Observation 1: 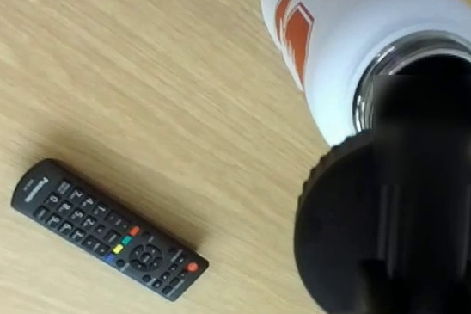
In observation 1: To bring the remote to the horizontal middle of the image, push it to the right.
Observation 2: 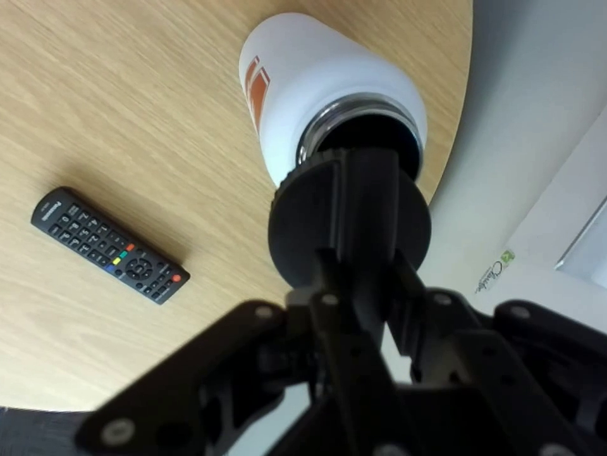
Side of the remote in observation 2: left.
